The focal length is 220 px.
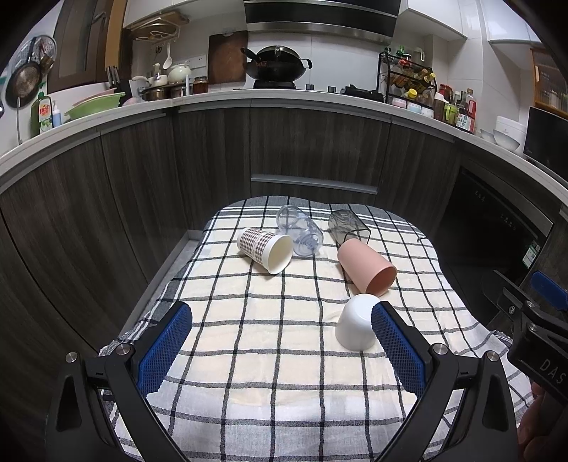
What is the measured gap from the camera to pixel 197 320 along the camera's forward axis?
12.03 inches

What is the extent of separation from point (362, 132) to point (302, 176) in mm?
332

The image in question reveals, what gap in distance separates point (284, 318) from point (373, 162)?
32.06 inches

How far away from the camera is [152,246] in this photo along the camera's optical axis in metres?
0.850

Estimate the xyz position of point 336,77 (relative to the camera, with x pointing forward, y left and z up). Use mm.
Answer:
(1071, -342, 1043)

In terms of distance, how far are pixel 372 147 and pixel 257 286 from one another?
0.783 m

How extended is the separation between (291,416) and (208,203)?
41.12 inches

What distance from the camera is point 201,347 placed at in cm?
26.8

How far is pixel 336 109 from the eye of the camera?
0.744 metres

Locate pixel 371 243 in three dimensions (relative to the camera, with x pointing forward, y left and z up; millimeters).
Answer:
(492, -213, -6)

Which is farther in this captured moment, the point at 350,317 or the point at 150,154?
the point at 150,154

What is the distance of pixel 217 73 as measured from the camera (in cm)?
108.4

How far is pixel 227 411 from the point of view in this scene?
0.196 metres

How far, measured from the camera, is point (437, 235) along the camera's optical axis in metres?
0.961

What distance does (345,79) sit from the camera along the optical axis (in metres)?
1.067

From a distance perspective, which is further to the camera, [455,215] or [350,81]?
[350,81]

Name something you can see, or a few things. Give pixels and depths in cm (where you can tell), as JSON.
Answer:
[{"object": "dark square glass", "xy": [347, 225]}, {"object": "patterned paper cup", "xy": [264, 245], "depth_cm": 37.4}, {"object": "clear cup", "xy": [300, 231]}, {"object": "pink cup", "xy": [365, 267], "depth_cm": 34.2}, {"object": "white cup", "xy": [356, 326], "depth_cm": 25.3}, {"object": "black-and-white checked cloth", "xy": [277, 355], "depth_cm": 26.9}]

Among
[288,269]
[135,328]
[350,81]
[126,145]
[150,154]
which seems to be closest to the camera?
[135,328]
